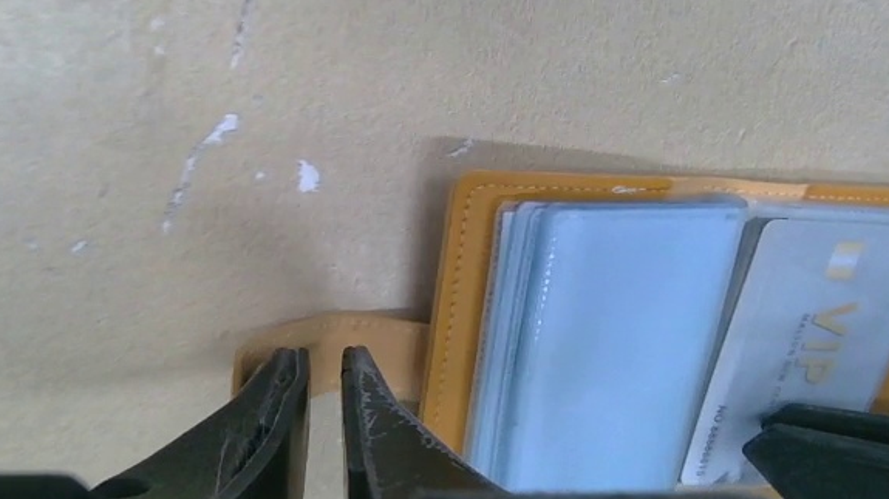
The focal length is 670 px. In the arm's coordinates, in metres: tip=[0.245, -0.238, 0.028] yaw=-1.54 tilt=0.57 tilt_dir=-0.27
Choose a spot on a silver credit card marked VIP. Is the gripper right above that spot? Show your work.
Silver credit card marked VIP: pixel (838, 274)
Where the gripper would land: (314, 330)
Error right in the picture ~ 0.138 m
Error up in the picture ~ 0.011 m
Picture right, in the arm's axes = (cos(yaw), sin(yaw)) = (cos(-1.54), sin(-1.54)) = (0.031, -1.000)
Picture up, in the arm's axes = (-sin(yaw), cos(yaw)) = (1.000, 0.031)
Move = error right * picture right + error up * picture up = 0.138 * (0.031, -1.000) + 0.011 * (1.000, 0.031) = (0.015, -0.138) m
New position = tip + move = (0.245, -0.238) + (0.015, -0.138) = (0.260, -0.376) m
Distance to move = sqrt(0.015**2 + (-0.138)**2) = 0.139 m
Lined up (within 0.02 m)? 0.139 >= 0.02, so no
